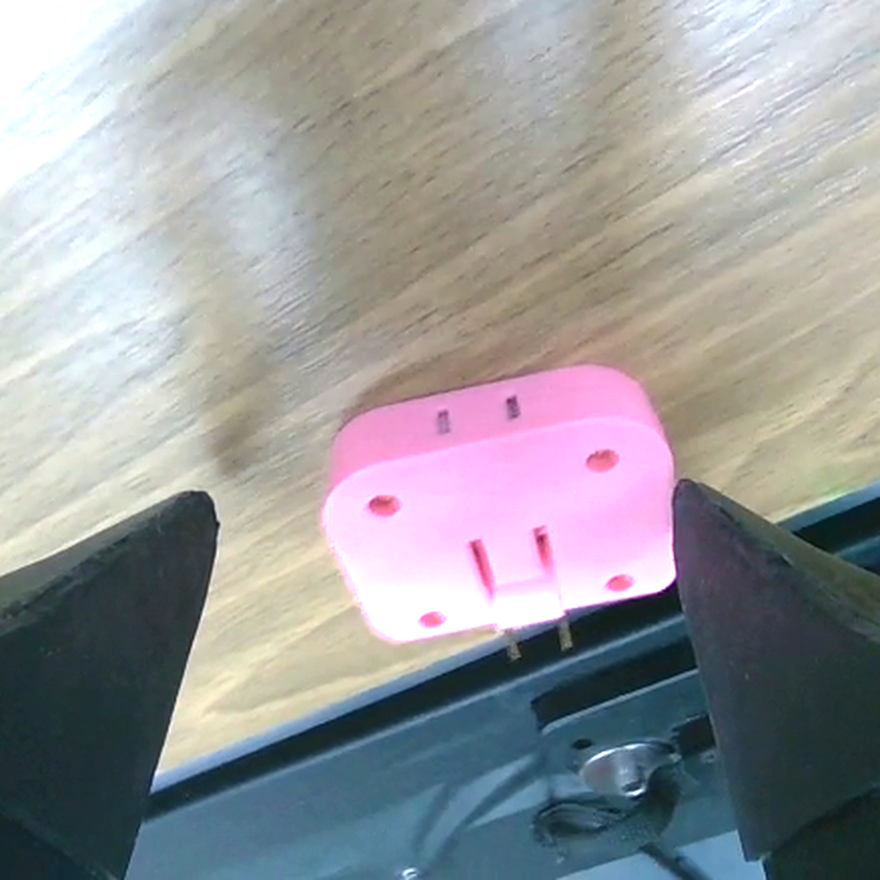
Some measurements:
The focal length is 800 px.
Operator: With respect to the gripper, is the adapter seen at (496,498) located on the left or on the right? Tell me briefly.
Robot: For the adapter seen at (496,498), it's right.
